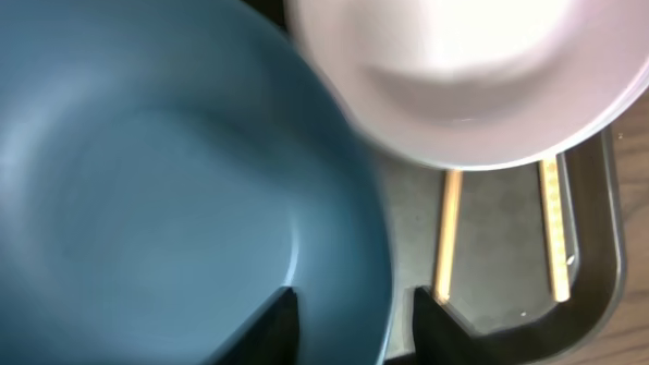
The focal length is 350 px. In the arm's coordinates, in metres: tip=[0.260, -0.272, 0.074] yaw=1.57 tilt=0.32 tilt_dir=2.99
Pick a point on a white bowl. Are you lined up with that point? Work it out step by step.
White bowl: at (475, 96)
Spot straight below the gripper: (342, 236)
Error right in the picture ≈ 0.060 m
Error up in the picture ≈ 0.063 m
Picture right, in the arm's axes = (cos(yaw), sin(yaw)) = (cos(1.57), sin(1.57)) = (0.001, 1.000)
Picture up, in the arm's axes = (-sin(yaw), cos(yaw)) = (-1.000, 0.001)
Move = error right × picture right + error up × picture up = 0.060 × (0.001, 1.000) + 0.063 × (-1.000, 0.001) = (-0.063, 0.060) m
Target = tip + move = (0.260, -0.272) + (-0.063, 0.060) = (0.197, -0.212) m
Distance to move = √((-0.063)² + 0.060²) = 0.087 m
Lined up (within 0.02 m)? 0.087 ≥ 0.02, so no
